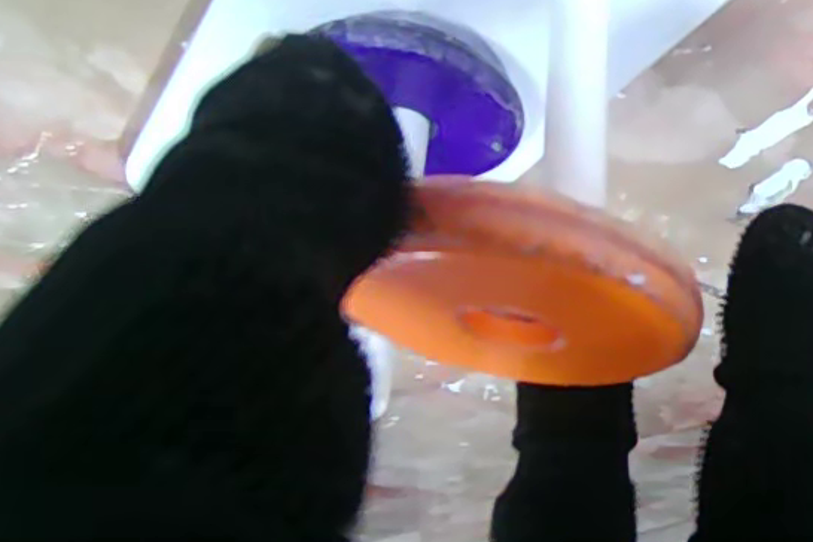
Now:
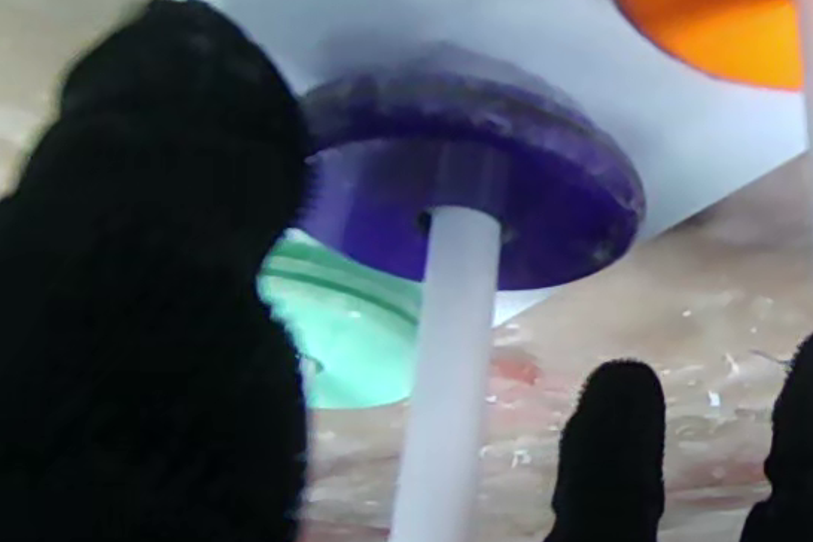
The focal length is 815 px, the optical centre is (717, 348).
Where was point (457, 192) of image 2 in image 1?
[405, 85]
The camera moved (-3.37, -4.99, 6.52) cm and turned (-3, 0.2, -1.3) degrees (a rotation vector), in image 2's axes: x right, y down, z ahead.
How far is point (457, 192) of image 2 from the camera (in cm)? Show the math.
Same point in image 1: (405, 85)
Lens distortion: small
Without the rotation = (405, 85) rotated by (3, -0.2, 1.3) degrees = (402, 29)
Shift in y = 29 − 192 = -163 px
Pixels from centre = 29 − 348 = -319 px
Depth = (focal length × move down − pixels from centre × move ahead) ÷ shift = (815 × (-4.99) − (-319) × 6.52) ÷ (-163) = (-4066.85 − (-2079.88)) ÷ (-163) = -1986.97 ÷ (-163) = 12.2 cm
